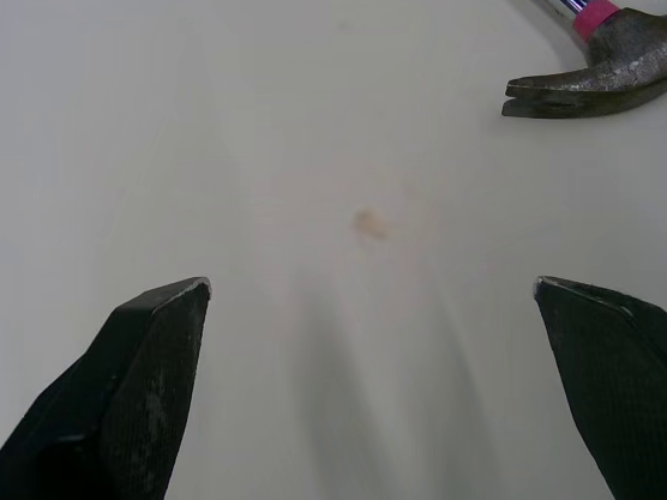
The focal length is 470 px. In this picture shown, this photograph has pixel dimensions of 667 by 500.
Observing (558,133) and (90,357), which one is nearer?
(90,357)

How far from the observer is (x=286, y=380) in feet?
0.499

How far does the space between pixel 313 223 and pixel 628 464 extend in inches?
4.49

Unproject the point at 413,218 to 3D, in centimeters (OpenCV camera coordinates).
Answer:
(2.6, -1.0, 15.6)

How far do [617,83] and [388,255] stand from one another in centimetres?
8.9

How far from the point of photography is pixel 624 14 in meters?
0.148

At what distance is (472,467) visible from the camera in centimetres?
13.5

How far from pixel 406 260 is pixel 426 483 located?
6.7 centimetres

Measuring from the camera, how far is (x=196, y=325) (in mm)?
94

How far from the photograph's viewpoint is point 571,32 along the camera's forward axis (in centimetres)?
15.9

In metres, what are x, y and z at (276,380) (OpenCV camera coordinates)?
(-0.018, 0.042, 0.153)

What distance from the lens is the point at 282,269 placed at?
0.533 feet

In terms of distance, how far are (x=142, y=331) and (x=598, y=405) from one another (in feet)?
0.245

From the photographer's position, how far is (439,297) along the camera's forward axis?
148 mm

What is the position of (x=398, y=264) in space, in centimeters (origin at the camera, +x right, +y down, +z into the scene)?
(2.1, 0.5, 15.4)

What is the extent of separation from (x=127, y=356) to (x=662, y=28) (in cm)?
17.0

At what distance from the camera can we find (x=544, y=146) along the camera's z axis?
0.150m

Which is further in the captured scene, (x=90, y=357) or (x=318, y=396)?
(x=318, y=396)

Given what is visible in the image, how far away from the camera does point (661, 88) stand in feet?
0.476

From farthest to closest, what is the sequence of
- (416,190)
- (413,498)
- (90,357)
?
(416,190), (413,498), (90,357)

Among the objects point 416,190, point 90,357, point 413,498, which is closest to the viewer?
point 90,357

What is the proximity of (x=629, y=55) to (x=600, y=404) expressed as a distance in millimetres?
116
